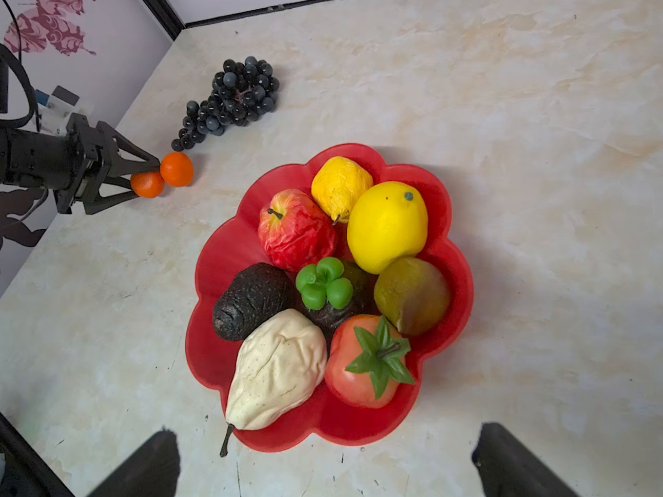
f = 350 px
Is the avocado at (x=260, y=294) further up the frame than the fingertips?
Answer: Yes.
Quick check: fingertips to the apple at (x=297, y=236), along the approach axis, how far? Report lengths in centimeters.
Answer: About 21.3 cm.
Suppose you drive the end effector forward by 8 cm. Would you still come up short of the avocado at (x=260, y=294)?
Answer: yes
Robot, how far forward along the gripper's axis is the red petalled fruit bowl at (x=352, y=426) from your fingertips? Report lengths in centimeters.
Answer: 9.8 cm ahead.
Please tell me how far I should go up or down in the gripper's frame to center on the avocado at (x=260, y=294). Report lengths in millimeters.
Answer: The gripper's vertical error to the avocado at (x=260, y=294), expressed in its own frame, is 72 mm down.
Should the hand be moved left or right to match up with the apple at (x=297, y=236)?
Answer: Confirmed: left.
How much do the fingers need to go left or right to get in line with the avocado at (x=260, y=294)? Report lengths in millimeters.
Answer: 60 mm to the left, approximately.
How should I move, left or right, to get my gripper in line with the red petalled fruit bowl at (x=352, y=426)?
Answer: Confirmed: right.
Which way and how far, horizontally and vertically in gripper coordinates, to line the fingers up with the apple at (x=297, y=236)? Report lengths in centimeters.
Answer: Aligning the claw with the apple at (x=297, y=236) in gripper coordinates takes 2.9 cm to the left and 3.6 cm down.
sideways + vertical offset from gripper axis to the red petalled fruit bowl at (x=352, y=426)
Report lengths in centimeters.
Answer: It's 1.5 cm to the right and 11.5 cm down.
